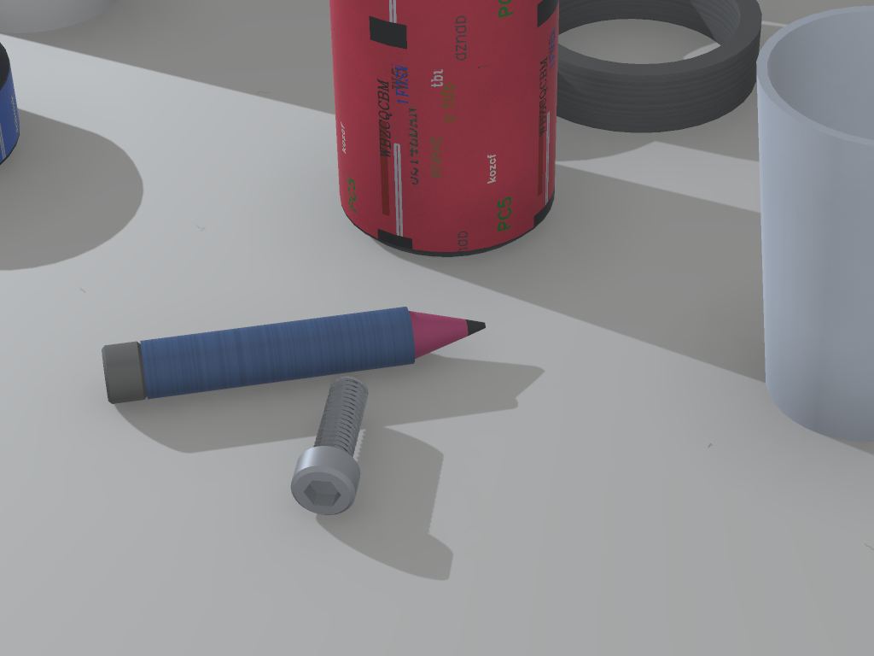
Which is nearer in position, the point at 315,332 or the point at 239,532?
the point at 239,532

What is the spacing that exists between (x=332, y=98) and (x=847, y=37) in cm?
23.4

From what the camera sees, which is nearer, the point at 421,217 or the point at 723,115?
the point at 421,217

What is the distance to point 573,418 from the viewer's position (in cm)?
61.6

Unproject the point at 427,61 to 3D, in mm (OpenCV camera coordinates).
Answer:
(-3, -82, 633)

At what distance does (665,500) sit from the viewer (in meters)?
0.587

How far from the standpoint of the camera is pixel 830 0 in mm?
818

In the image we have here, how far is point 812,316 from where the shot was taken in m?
0.581

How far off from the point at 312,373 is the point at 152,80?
19.8cm

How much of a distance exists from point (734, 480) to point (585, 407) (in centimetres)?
5.3

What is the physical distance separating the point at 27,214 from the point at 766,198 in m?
0.267

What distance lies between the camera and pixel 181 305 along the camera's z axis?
0.664 m

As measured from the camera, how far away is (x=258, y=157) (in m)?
0.733

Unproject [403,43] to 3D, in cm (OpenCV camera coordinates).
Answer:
(-1.0, -8.7, 63.1)

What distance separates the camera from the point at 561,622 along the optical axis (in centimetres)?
54.9

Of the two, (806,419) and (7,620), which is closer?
(7,620)

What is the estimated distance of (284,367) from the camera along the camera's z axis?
622 mm
